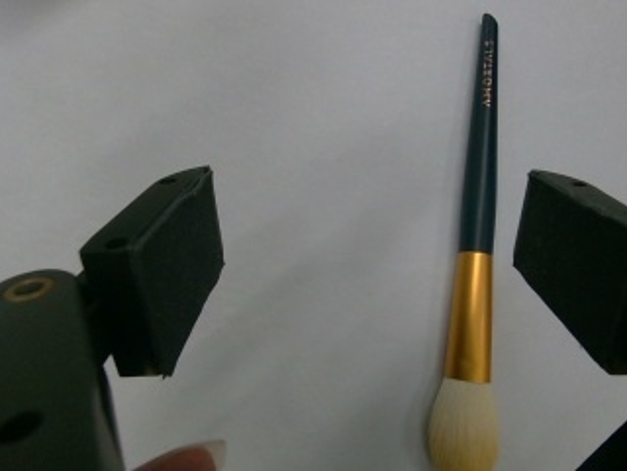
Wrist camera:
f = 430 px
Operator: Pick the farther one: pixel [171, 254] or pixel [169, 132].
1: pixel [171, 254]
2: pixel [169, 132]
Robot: 2
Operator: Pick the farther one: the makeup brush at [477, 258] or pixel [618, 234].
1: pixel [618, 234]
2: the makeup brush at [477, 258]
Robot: 2
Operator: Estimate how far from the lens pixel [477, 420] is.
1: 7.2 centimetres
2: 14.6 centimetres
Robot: 2
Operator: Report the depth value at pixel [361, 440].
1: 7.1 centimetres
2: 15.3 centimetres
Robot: 2
